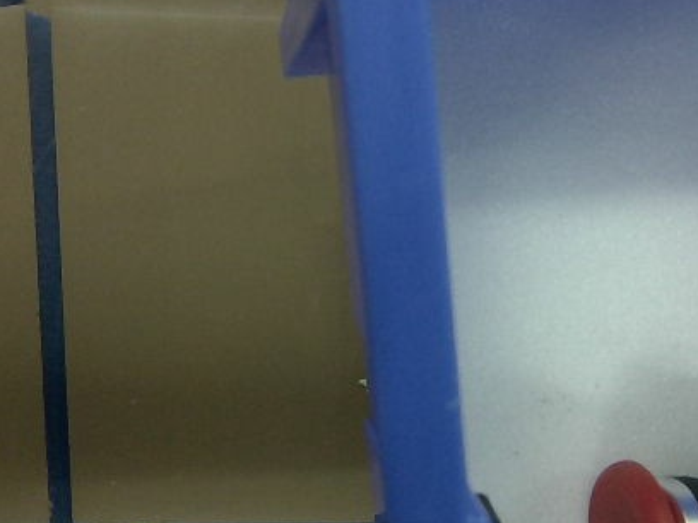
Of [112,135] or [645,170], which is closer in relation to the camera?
[645,170]

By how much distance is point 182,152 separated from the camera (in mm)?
336

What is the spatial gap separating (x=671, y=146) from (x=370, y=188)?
181mm

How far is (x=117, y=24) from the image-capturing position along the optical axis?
0.33 metres

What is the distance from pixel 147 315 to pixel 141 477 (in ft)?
0.24

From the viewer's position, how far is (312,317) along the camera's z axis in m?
0.35

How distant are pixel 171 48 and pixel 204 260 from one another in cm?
8.9

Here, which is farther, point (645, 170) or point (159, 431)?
point (159, 431)

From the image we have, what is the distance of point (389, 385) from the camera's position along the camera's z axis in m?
0.10

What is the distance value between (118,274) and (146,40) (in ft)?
0.33

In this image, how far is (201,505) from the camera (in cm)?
36.0

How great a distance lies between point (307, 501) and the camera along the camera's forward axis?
0.36m

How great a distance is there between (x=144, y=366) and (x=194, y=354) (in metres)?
0.02

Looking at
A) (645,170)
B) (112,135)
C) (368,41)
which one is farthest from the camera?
(112,135)

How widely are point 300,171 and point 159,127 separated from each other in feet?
0.20

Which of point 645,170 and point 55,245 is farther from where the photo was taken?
point 55,245

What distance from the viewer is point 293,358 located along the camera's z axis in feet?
1.15

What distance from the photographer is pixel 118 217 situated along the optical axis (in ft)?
1.12

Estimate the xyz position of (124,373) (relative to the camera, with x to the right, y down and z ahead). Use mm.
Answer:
(-98, 49, 351)

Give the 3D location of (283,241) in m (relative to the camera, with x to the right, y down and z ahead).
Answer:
(-0.028, -0.008, 0.342)

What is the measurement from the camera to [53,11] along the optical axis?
12.92 inches

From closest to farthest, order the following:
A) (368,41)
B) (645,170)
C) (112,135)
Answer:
(368,41) → (645,170) → (112,135)

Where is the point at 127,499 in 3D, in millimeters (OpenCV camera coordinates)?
(-99, 107, 359)
